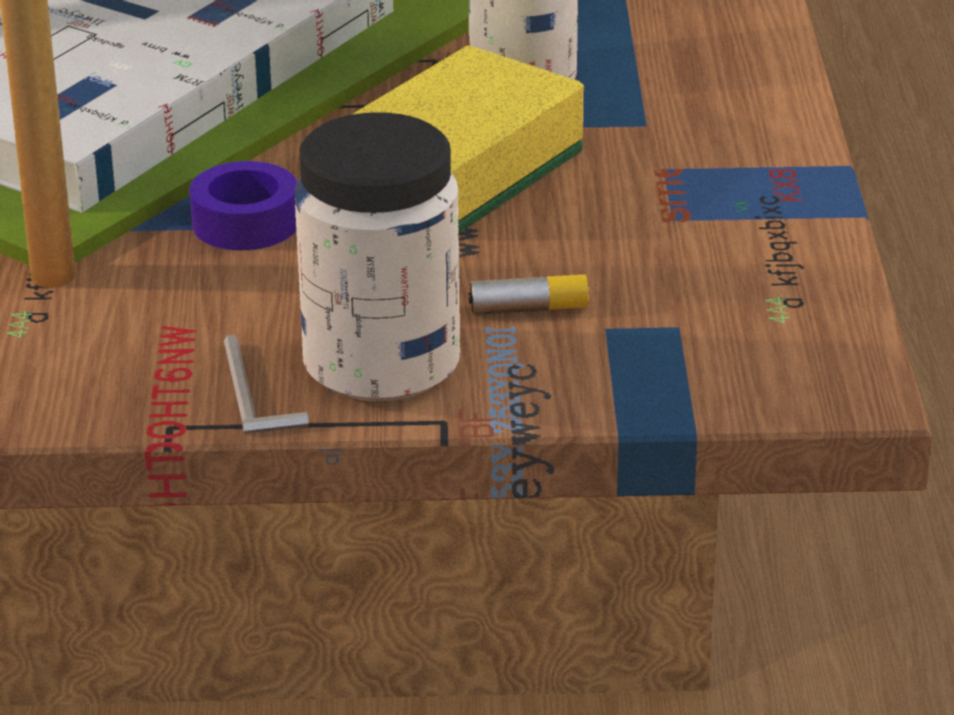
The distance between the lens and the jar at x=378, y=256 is 106.9 cm.
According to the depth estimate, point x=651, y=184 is 126.4 cm from the camera.
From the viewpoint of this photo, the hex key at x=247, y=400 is 110.5 cm away.
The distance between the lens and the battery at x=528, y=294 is 116.2 cm.
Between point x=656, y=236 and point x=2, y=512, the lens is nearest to point x=656, y=236.
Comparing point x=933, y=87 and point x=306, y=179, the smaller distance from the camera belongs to point x=306, y=179.
